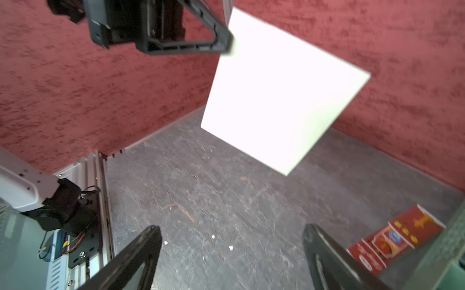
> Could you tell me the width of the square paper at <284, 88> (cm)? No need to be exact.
Looks like 12 centimetres.
